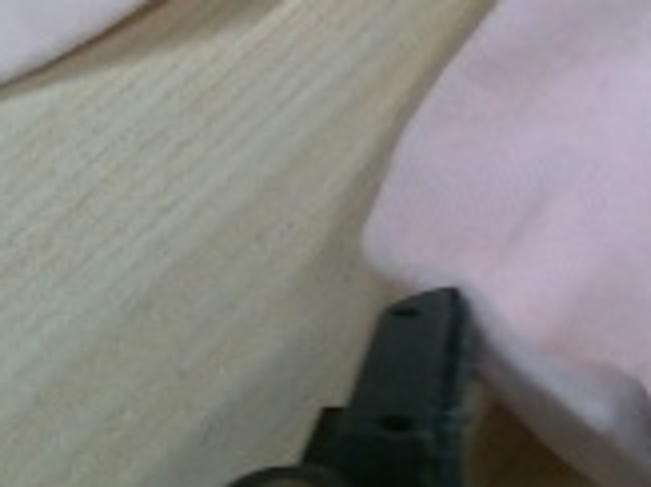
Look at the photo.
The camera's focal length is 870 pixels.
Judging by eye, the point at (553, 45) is 14.0 cm from the camera.
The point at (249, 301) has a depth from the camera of 12.9 cm.
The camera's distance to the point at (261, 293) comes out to 13.0 cm.
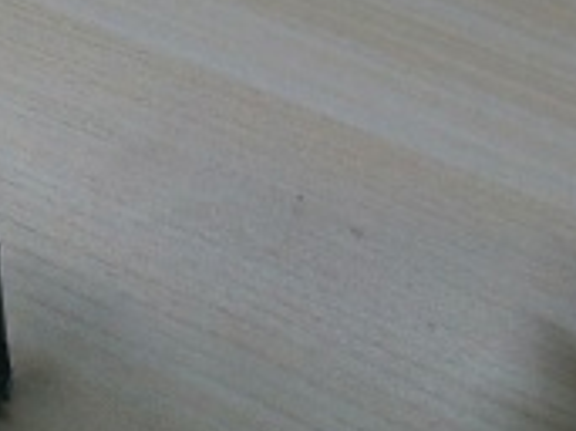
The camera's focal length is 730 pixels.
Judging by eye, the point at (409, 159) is 12.4 cm from the camera.
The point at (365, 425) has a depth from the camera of 10.2 cm.
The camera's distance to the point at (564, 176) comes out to 12.4 cm.
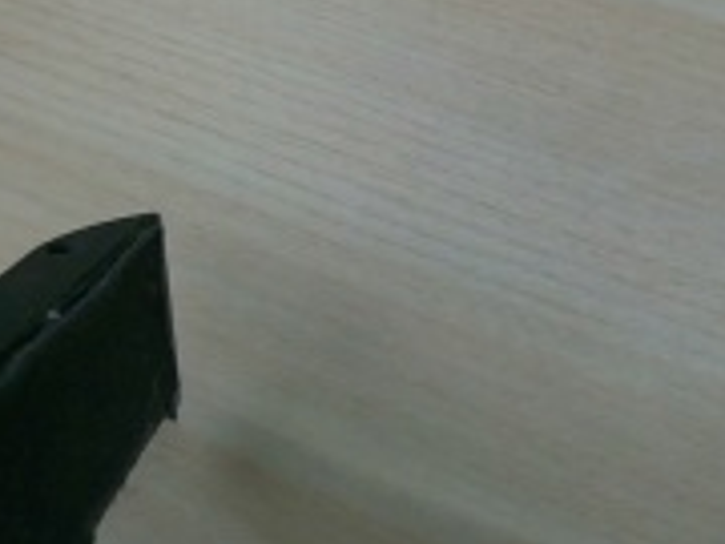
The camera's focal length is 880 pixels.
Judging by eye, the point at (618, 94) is 12.0 cm from the camera.
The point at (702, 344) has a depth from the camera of 10.6 cm.
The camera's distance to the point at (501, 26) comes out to 12.7 cm.
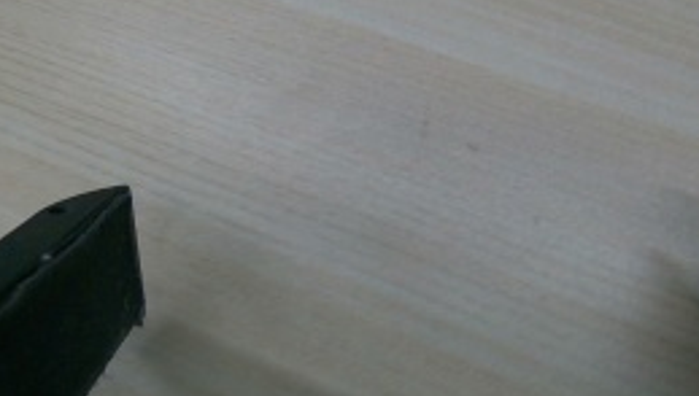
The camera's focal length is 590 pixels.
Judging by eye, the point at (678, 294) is 10.1 cm from the camera.
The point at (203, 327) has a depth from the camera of 10.4 cm.
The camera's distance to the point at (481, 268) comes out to 10.5 cm.
